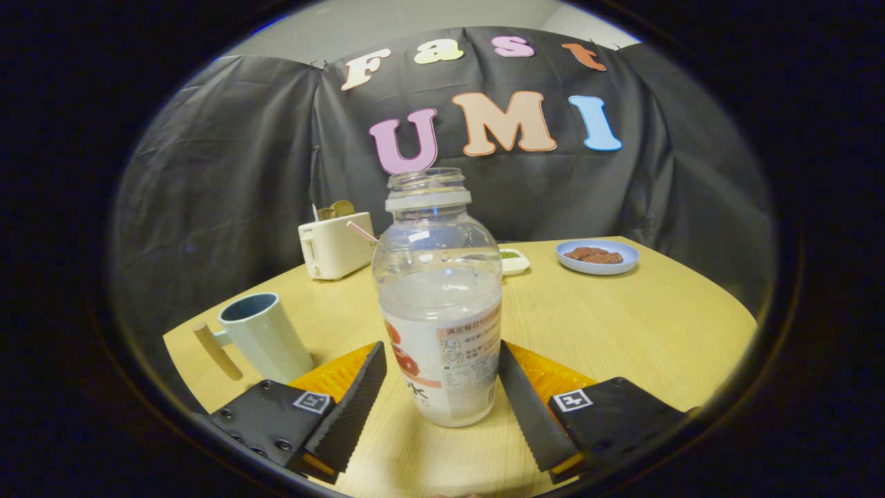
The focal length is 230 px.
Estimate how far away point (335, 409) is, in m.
0.061
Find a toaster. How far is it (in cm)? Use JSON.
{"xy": [336, 251], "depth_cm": 49.4}
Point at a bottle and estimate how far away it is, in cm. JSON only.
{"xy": [438, 256], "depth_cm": 9.3}
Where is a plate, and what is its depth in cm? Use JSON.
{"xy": [594, 268], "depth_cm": 35.2}
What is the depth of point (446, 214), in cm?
9.7
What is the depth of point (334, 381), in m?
0.086
